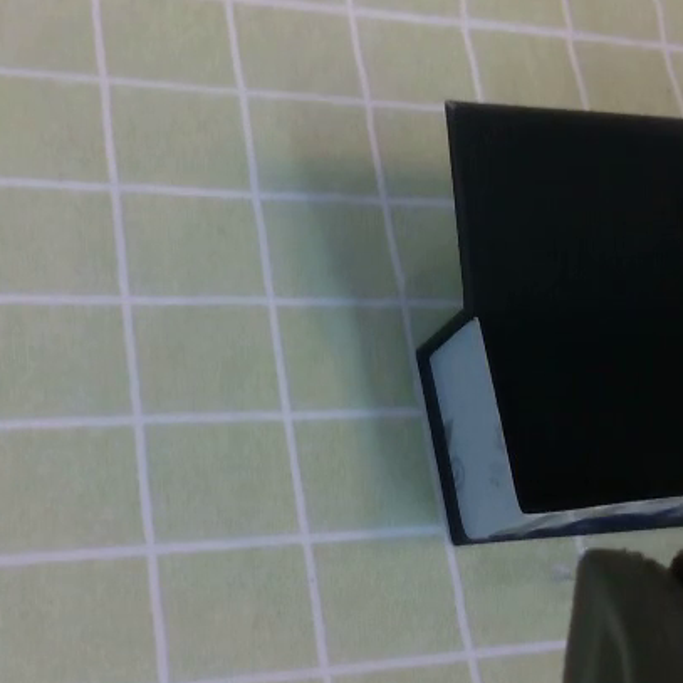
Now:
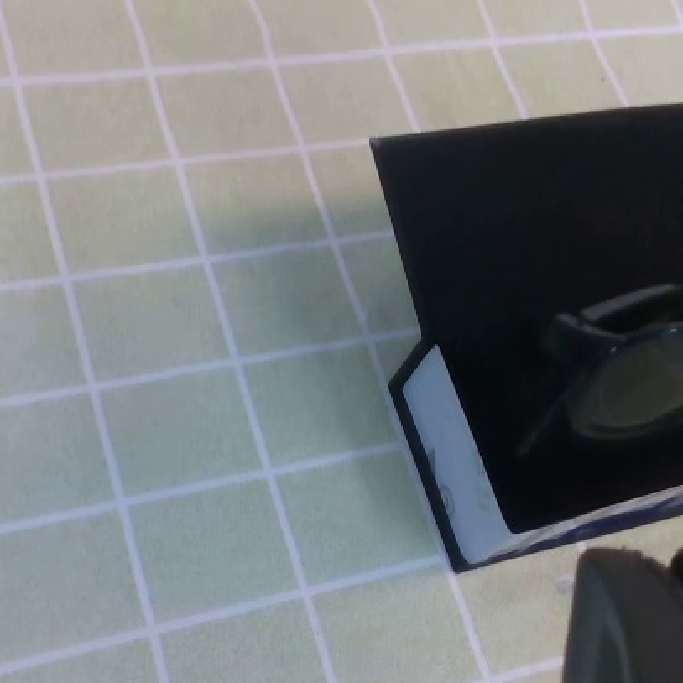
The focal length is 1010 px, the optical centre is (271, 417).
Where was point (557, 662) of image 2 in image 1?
[543, 649]
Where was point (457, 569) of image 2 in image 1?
[456, 542]
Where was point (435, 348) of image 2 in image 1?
[474, 321]
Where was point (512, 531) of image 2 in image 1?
[523, 511]
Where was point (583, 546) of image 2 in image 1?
[580, 541]
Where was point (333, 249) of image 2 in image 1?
[382, 208]
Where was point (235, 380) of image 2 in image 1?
[268, 319]
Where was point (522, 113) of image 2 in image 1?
[585, 105]
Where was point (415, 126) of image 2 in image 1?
[482, 100]
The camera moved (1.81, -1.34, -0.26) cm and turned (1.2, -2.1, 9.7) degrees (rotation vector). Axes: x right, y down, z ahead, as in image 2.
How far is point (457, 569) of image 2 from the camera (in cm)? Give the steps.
Match in image 1: (456, 542)
Lens distortion: small
Corrected for the turn = (456, 542) rotated by (-1.2, 2.1, -9.7) degrees = (515, 528)
Disparity in x = 515 - 457 = 58 px
Pixels from centre = 515 - 271 = 244 px
Depth = (focal length * move right - pixels from centre * move ahead) / disparity = (1010 * 1.81 - 244 * (-0.26)) / 58 = (1828.1 - (-63.44)) / 58 = 1891.54 / 58 = 32.6 cm
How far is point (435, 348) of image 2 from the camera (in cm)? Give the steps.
Match in image 1: (474, 321)
Lens distortion: small
Corrected for the turn = (474, 321) rotated by (-1.2, 2.1, -9.7) degrees = (495, 305)
Disparity in x = 495 - 435 = 60 px
Pixels from centre = 495 - 271 = 224 px
Depth = (focal length * move right - pixels from centre * move ahead) / disparity = (1010 * 1.81 - 224 * (-0.26)) / 60 = (1828.1 - (-58.24)) / 60 = 1886.34 / 60 = 31.4 cm
